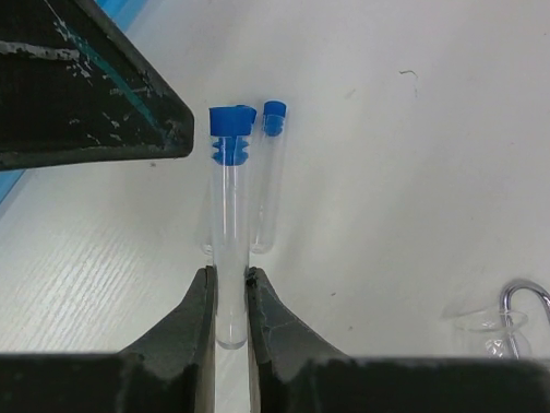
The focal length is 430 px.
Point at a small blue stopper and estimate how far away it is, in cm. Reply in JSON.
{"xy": [274, 109], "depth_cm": 23.8}
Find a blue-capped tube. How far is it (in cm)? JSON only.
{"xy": [230, 122], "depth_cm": 12.7}
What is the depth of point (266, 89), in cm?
24.5
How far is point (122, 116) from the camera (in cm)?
10.4
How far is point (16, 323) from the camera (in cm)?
22.9
